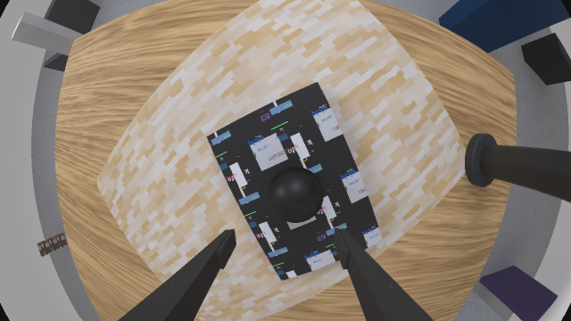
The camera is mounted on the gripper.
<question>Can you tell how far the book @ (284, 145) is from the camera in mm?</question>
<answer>about 223 millimeters</answer>
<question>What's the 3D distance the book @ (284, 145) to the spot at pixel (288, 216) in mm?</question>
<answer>about 82 millimeters</answer>
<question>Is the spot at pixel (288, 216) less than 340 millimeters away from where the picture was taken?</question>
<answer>yes</answer>
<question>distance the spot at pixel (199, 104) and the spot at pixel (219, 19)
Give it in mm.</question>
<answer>about 138 millimeters</answer>
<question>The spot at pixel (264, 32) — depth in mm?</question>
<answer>about 233 millimeters</answer>
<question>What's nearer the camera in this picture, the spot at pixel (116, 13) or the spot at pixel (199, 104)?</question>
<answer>the spot at pixel (199, 104)</answer>
